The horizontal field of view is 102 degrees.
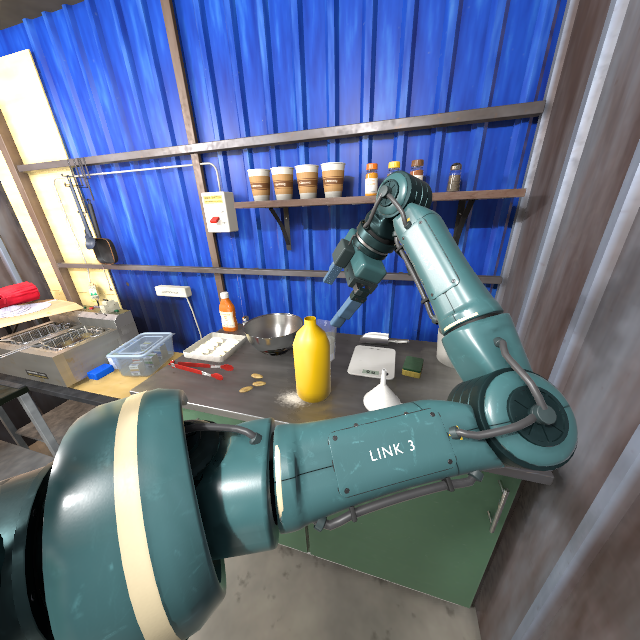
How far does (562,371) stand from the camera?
2.022 ft

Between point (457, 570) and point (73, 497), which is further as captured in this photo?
point (457, 570)

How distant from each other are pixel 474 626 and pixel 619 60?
5.773 feet

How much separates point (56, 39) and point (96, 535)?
2.01 metres

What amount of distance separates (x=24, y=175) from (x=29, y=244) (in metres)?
0.47

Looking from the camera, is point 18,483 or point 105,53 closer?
point 18,483

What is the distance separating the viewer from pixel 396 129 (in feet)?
2.96

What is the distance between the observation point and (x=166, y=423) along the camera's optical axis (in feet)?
0.61

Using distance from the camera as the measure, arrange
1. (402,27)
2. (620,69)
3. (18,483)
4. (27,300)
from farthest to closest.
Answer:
(27,300) > (402,27) > (620,69) > (18,483)

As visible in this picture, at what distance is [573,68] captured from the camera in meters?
0.69

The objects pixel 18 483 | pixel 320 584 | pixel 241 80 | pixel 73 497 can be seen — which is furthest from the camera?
pixel 320 584

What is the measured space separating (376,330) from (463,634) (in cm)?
119.2

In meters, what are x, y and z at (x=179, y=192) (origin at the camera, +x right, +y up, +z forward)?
(-0.690, 0.626, 1.274)

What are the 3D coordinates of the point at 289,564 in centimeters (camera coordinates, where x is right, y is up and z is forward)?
(-13.8, -110.8, 117.5)

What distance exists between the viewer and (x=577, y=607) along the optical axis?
20.74 inches

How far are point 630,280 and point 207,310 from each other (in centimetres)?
160.6

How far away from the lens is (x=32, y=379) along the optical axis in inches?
52.59

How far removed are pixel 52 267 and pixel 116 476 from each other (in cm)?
223.1

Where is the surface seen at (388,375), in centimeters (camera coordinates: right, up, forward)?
(24.6, -19.9, 93.1)

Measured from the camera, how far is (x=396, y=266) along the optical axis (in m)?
1.14

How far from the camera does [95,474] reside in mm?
153

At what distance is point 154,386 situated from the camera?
0.95m

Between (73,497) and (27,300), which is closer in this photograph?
(73,497)
